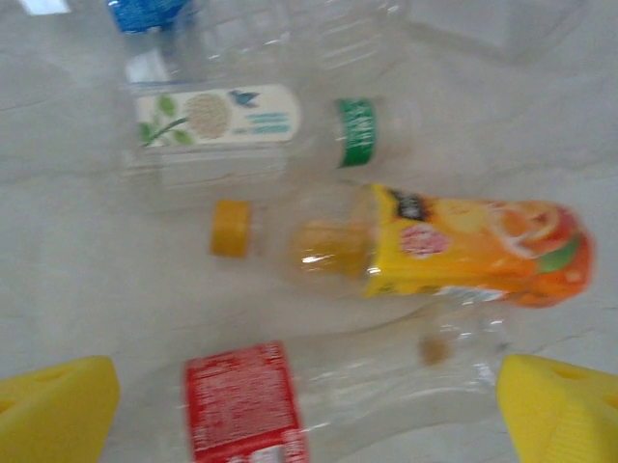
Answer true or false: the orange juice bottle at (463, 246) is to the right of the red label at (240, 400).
True

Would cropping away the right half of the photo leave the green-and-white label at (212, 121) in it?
Yes

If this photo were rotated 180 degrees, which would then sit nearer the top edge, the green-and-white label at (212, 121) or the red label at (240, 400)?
The red label

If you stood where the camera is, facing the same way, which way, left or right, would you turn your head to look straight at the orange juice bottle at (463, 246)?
Right

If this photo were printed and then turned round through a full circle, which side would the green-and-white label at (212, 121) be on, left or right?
Left

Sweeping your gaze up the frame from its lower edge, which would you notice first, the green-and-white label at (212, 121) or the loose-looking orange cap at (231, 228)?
The loose-looking orange cap

